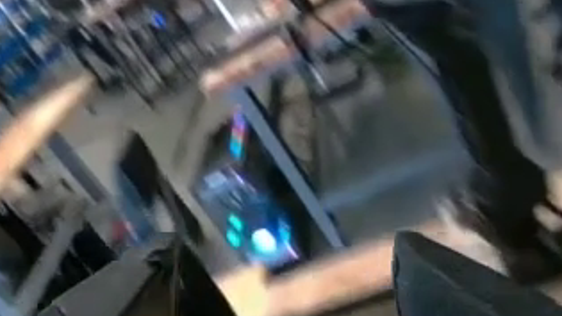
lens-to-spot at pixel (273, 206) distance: 2.2 m
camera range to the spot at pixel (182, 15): 5.2 m
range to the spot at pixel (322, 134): 2.7 m
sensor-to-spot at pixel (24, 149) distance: 3.0 m
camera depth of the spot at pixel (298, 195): 2.3 m
